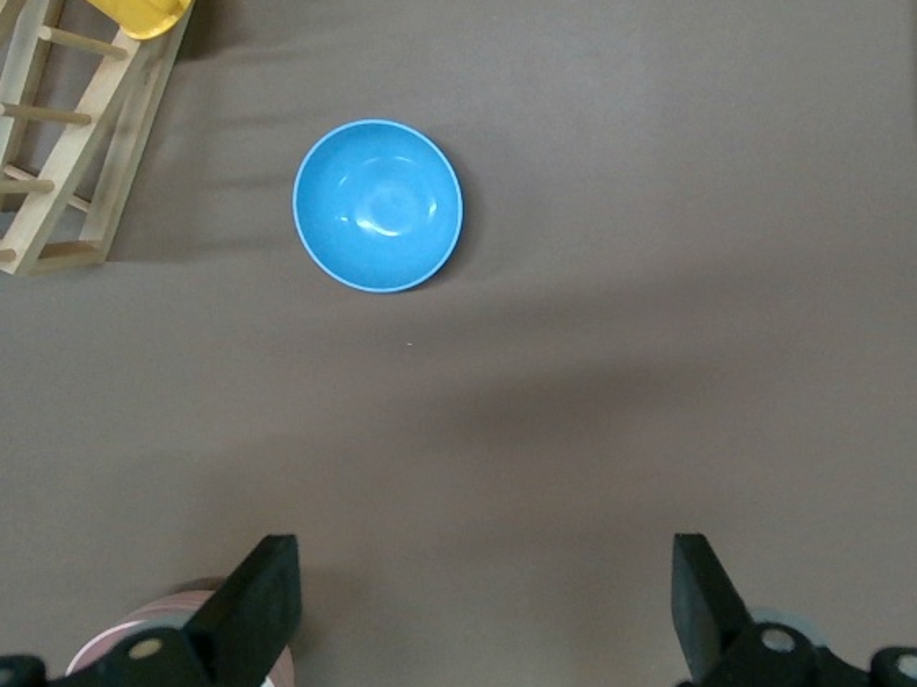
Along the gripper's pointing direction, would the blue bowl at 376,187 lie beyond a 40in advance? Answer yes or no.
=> no
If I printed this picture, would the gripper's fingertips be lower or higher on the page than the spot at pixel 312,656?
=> higher
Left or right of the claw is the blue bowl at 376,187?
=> left
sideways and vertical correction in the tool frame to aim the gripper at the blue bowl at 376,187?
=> 4.6in to the left, 5.1in up
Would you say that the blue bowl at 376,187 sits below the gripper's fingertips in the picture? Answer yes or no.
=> no
